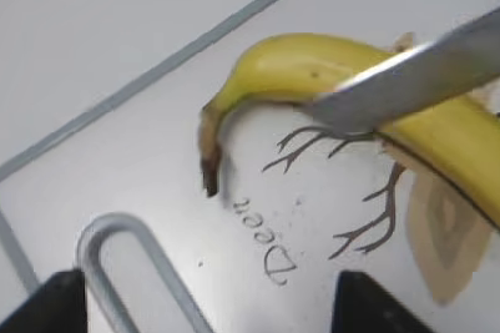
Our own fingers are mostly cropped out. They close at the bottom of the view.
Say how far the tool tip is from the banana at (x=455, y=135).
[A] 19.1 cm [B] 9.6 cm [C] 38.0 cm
A
